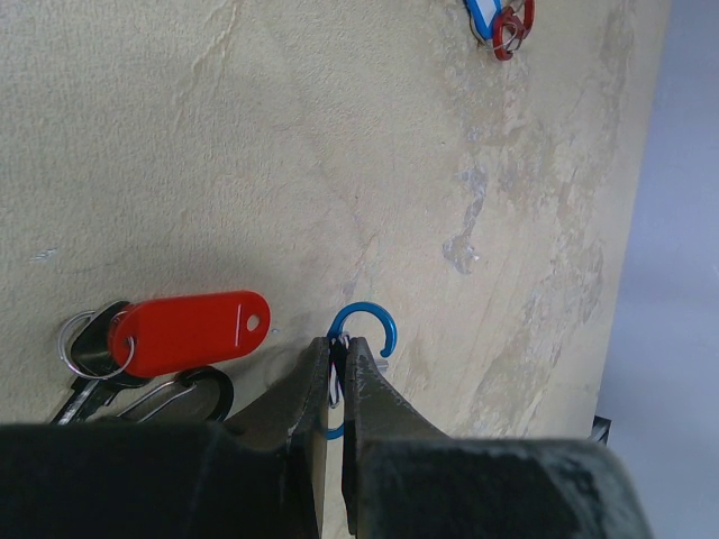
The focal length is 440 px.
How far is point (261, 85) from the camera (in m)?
0.13
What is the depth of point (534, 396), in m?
0.36
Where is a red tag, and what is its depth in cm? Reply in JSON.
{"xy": [171, 334], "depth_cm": 12.1}
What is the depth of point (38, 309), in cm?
10.1
